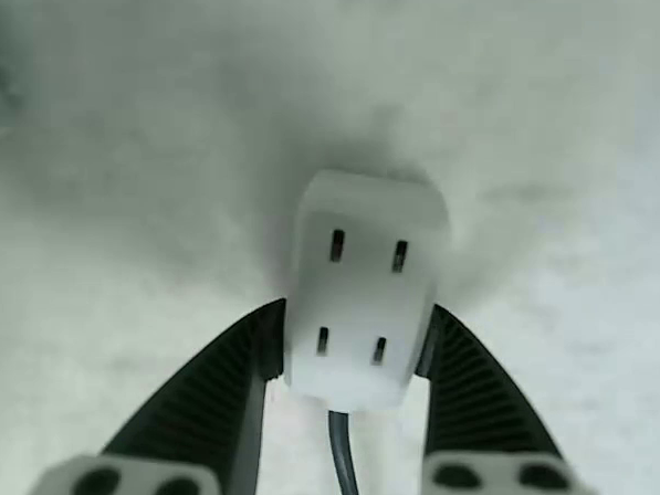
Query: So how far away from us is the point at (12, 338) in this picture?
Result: 6.1 in.
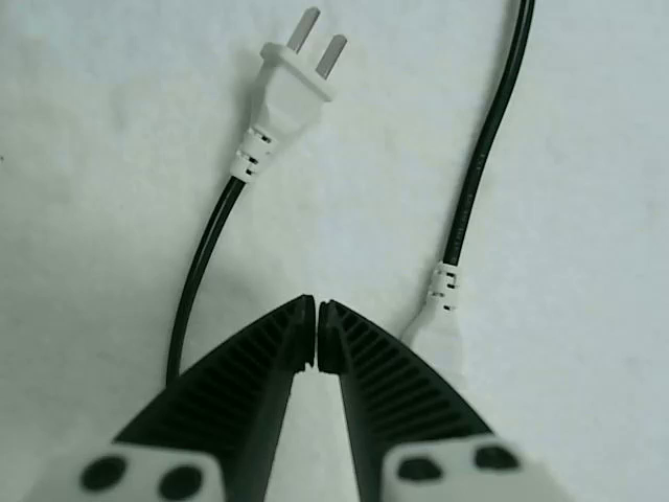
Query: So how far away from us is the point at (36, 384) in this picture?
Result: 5.7 in.
